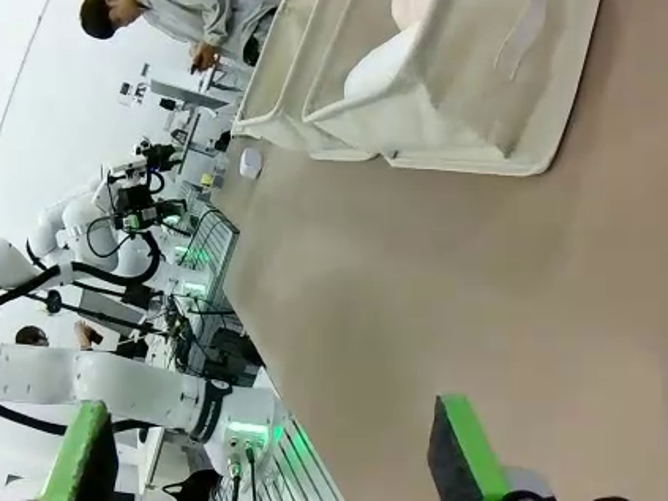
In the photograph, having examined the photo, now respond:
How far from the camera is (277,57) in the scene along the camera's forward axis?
0.879 meters

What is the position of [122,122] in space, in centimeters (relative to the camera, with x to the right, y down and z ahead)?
(-183.9, -113.3, 471.3)

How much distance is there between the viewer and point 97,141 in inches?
183.98

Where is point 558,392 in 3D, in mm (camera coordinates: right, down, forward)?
(137, 85, 324)

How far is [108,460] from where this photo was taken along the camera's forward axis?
0.121 metres

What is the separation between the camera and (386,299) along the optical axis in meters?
0.558

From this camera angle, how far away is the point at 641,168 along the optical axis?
315mm

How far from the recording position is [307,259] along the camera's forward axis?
2.623ft

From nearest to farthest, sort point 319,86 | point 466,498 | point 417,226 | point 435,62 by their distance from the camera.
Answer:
point 466,498 → point 435,62 → point 417,226 → point 319,86

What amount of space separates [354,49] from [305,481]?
2.185 ft

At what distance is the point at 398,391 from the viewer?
485mm

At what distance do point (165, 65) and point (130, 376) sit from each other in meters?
4.354

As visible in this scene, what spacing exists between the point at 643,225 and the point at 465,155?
0.179 m

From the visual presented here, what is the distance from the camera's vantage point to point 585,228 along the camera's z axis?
0.348 metres

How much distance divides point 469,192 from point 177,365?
184.9 centimetres

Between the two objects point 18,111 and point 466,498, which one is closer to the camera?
point 466,498

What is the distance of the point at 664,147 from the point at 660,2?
11.4 cm

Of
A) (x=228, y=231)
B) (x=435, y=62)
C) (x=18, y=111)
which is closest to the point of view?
(x=435, y=62)

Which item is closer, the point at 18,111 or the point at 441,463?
the point at 441,463

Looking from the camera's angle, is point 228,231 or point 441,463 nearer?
point 441,463

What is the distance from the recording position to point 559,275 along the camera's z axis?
35.6 cm

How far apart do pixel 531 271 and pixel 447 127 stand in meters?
0.115

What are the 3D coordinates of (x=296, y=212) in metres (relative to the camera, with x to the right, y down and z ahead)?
(-0.060, -0.061, 0.920)
